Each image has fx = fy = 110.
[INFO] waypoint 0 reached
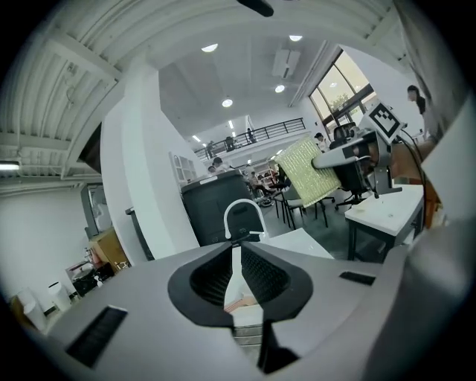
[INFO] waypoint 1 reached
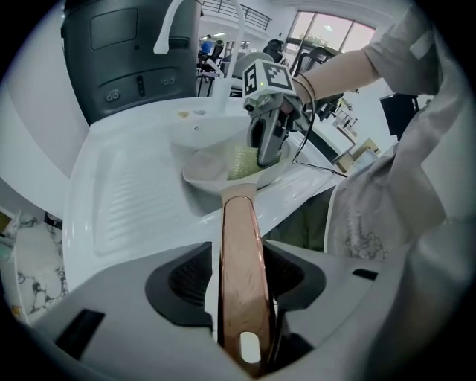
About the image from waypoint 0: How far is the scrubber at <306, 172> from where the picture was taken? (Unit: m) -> 0.20 m
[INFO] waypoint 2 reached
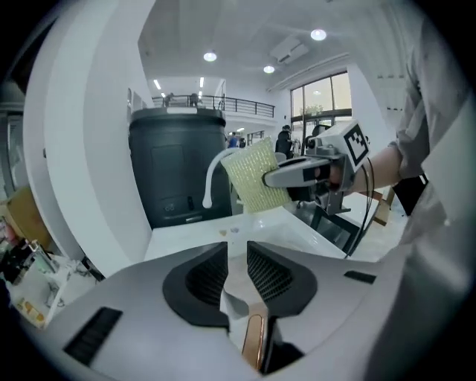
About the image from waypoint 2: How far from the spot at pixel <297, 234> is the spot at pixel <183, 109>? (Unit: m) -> 0.74 m
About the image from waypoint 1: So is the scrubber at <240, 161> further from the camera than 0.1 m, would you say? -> Yes
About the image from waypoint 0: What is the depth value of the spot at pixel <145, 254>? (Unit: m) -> 1.01 m
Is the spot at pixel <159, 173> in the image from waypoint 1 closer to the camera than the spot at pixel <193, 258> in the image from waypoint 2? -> No
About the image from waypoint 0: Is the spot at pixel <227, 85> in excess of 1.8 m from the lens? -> Yes
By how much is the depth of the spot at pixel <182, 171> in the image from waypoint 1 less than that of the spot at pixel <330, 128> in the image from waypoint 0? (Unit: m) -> 4.31 m
